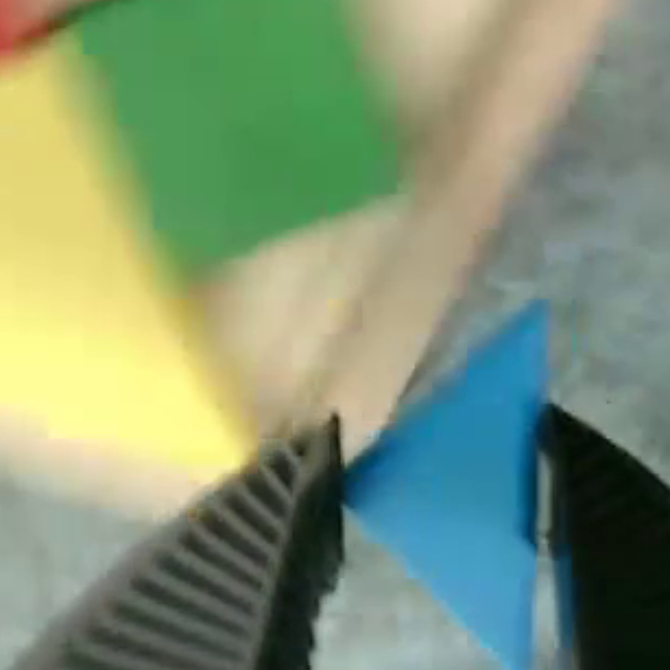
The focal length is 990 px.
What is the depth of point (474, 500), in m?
0.118
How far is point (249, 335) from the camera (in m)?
0.135
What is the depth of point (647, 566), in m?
0.093
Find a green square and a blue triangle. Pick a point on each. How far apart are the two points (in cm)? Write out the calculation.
Green square: at (245, 105), depth ≈ 11.1 cm
Blue triangle: at (439, 492), depth ≈ 11.8 cm
Difference in the image plane ≈ 5.0 cm
Depth difference = 11.8 − 11.1 = 0.7 cm
Distance = √(difference in the image plane² + depth difference²) = √(5.0² + 0.7²) = 5.0 cm
